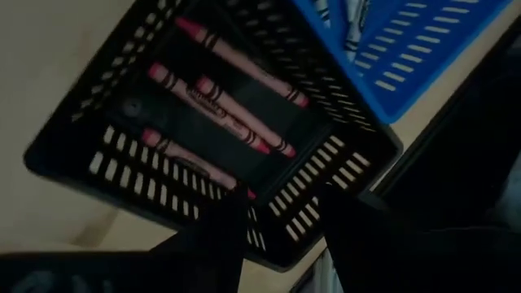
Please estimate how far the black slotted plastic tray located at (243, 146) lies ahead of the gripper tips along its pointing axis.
7.3 cm

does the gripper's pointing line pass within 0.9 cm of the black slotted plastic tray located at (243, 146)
no

